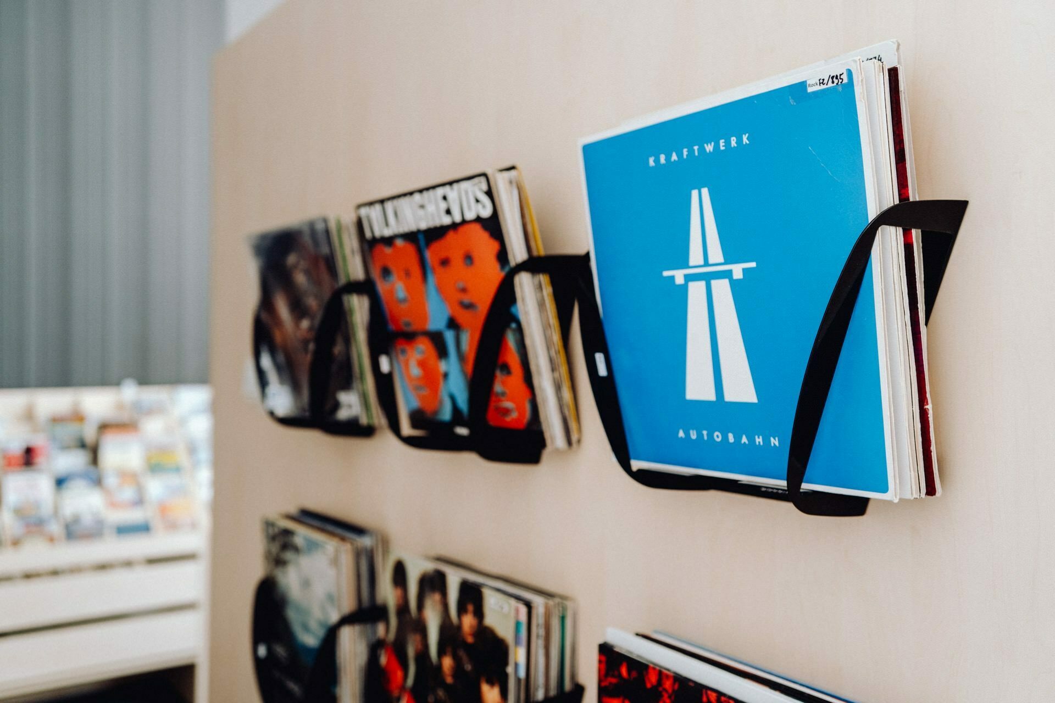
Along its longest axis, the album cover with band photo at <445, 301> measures 0.3 m.
